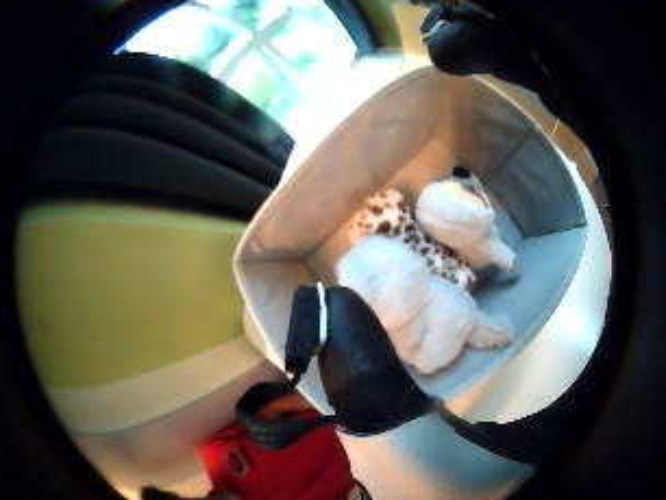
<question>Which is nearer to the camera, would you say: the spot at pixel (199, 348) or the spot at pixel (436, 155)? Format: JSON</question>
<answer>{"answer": "spot at pixel (436, 155)"}</answer>
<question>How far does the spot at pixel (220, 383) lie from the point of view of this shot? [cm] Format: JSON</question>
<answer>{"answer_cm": 26.8}</answer>
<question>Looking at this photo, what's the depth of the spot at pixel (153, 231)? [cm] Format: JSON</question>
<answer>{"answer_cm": 18.9}</answer>
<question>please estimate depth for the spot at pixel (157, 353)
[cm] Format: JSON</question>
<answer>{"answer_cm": 20.5}</answer>
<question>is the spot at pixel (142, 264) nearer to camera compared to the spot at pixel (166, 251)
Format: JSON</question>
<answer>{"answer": true}</answer>
